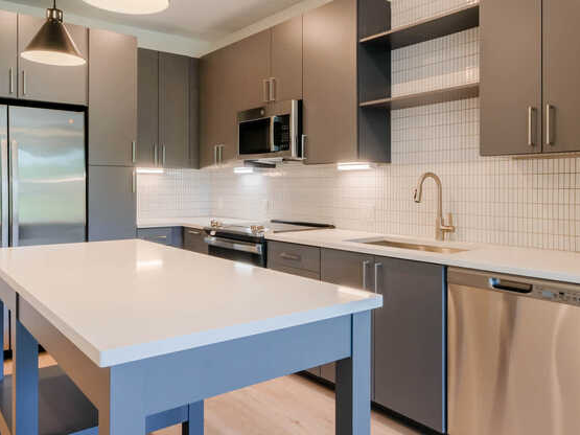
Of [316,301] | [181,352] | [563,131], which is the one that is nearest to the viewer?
[181,352]

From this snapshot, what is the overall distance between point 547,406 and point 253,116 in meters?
2.66

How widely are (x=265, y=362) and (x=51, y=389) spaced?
130cm

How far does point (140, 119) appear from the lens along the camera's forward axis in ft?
13.6

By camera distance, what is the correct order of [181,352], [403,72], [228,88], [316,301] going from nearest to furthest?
[181,352]
[316,301]
[403,72]
[228,88]

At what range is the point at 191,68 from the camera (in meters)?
4.40

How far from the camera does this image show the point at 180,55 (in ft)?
14.1

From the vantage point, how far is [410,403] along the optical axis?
2.36 meters

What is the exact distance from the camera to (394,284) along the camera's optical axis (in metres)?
2.41

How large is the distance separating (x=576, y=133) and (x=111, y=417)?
6.51 ft

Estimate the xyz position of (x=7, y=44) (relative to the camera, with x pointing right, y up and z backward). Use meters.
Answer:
(-1.95, 1.20, -3.22)

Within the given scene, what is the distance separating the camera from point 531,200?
8.05 ft

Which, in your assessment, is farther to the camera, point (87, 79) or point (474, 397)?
point (87, 79)

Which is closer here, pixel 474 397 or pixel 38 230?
pixel 474 397

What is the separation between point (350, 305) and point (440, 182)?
1825 mm

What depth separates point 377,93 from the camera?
3058 millimetres

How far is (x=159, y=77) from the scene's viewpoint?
4.23m

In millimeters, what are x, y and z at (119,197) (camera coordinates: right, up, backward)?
(-1342, 161, -3701)

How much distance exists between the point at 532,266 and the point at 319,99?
1785mm

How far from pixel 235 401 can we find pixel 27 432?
1.35m

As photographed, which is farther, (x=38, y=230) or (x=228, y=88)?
(x=228, y=88)

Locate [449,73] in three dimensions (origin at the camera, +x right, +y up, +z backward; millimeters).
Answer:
(924, 832, -2790)

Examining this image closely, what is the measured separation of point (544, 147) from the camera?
2064 mm
